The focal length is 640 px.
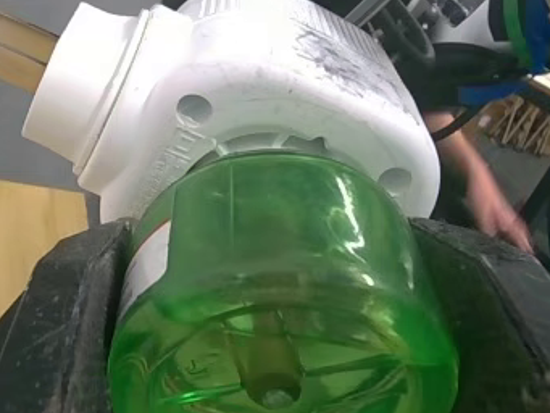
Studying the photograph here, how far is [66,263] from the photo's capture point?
3.03 inches

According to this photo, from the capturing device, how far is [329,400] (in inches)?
3.23

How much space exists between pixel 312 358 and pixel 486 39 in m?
0.296

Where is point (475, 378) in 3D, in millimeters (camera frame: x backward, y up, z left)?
(-75, -19, -23)

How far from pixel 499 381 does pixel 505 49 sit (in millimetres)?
289

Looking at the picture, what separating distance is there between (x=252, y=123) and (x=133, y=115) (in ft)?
0.062

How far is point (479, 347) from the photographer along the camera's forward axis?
0.243 ft

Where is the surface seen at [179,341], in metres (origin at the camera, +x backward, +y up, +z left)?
(-0.073, -0.015, 0.011)

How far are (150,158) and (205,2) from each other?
46 mm

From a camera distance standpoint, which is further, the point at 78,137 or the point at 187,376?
the point at 78,137

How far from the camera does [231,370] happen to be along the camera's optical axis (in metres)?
0.077

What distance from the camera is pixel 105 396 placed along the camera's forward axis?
0.073 metres

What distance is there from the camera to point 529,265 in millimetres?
78

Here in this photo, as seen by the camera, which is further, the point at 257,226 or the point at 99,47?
the point at 99,47

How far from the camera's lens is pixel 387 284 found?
73 mm

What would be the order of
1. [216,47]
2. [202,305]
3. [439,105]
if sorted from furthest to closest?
1. [439,105]
2. [216,47]
3. [202,305]

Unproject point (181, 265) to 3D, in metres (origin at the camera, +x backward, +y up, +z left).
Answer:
(-0.073, -0.007, 0.011)

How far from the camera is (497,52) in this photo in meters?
0.326

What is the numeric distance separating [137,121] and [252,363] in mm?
44

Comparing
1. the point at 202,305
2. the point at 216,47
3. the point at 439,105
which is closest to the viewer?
the point at 202,305

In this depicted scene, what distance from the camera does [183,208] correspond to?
82mm

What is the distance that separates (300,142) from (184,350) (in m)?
0.046

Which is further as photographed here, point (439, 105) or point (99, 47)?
point (439, 105)
